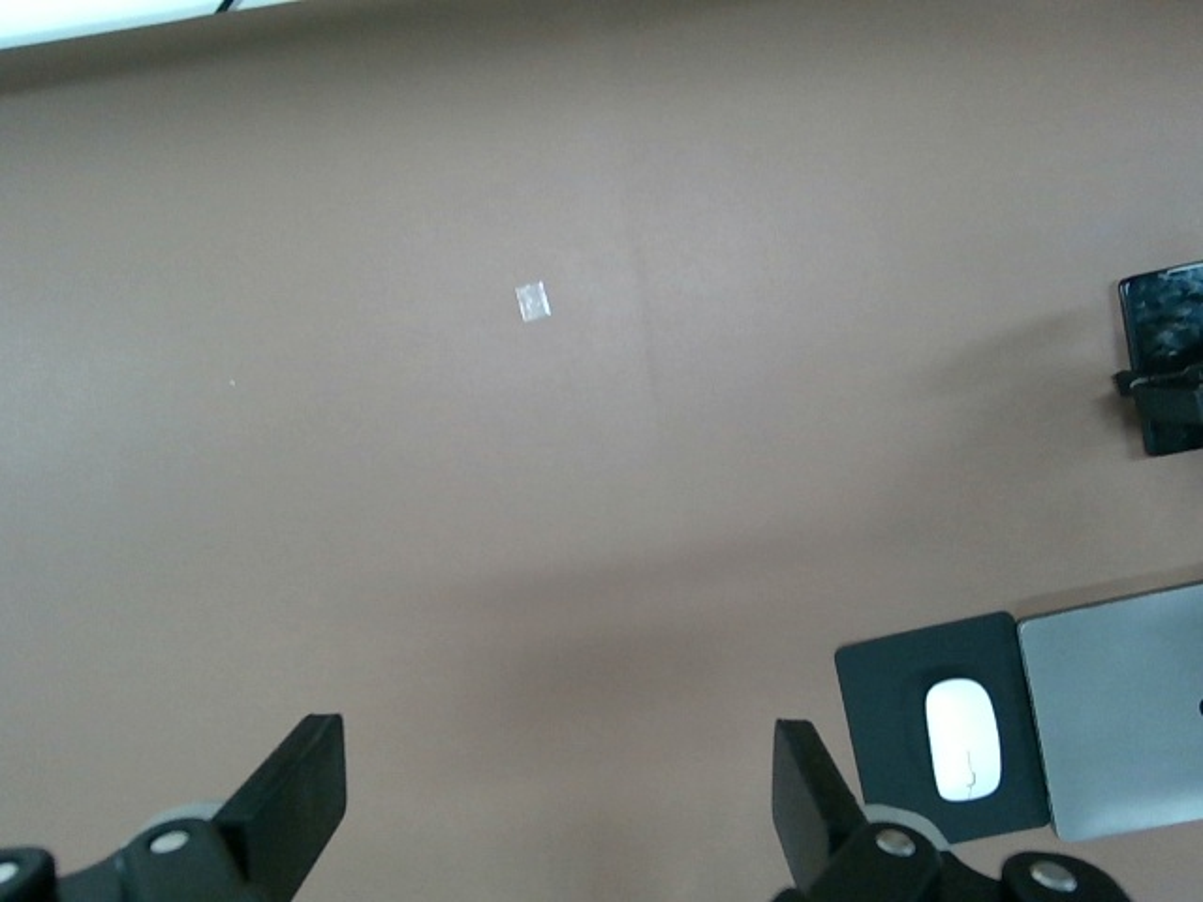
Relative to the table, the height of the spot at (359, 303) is 0.0 cm.
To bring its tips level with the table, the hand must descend 48.1 cm.
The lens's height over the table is 63.8 cm.
